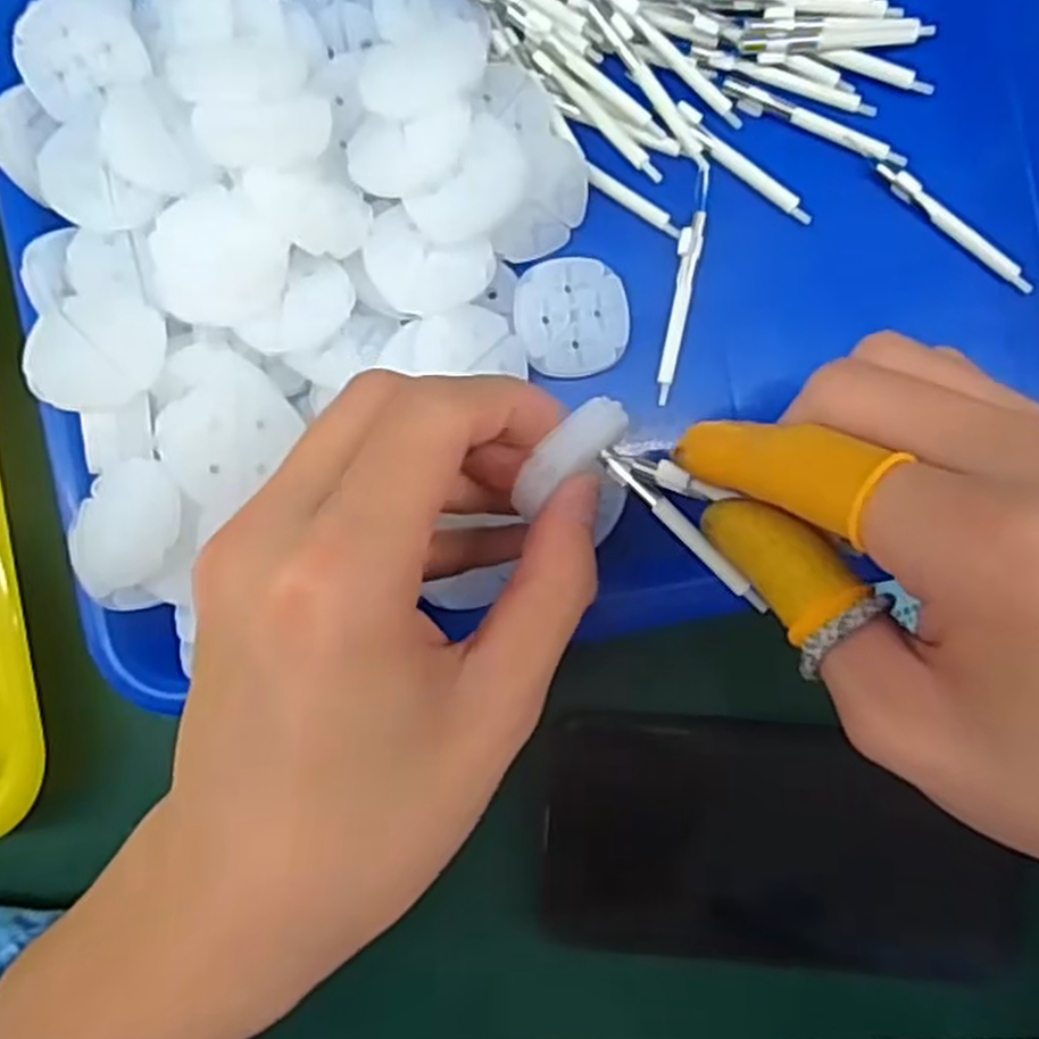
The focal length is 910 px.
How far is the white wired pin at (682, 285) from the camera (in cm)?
28.4
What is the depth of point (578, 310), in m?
0.276
